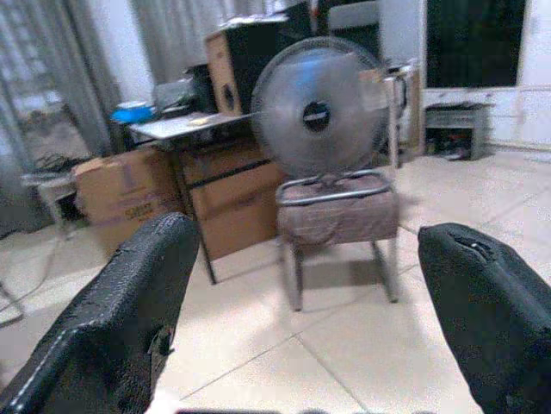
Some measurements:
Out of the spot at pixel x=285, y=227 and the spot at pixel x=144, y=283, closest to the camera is the spot at pixel x=144, y=283.
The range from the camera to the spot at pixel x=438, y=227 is nine centimetres.
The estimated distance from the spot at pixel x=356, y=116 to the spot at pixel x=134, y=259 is one hundred twelve centimetres.
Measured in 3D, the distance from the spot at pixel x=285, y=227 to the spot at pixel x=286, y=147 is twenty-seven centimetres.
